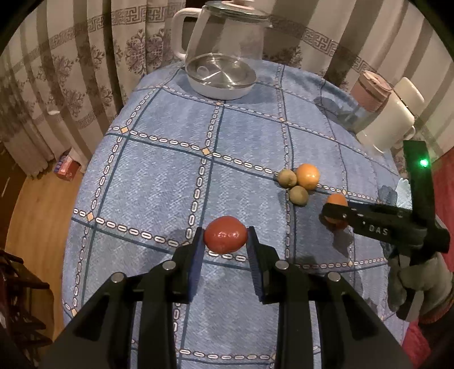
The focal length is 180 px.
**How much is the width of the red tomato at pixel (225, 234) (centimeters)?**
About 2.9 centimeters, judging by the image.

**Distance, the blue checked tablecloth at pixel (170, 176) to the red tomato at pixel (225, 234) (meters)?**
That's roughly 0.130 meters.

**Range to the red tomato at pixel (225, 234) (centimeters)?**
Estimated at 11.1 centimeters.

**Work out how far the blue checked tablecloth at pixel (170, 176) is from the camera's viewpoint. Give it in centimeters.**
It's about 21.2 centimeters away.

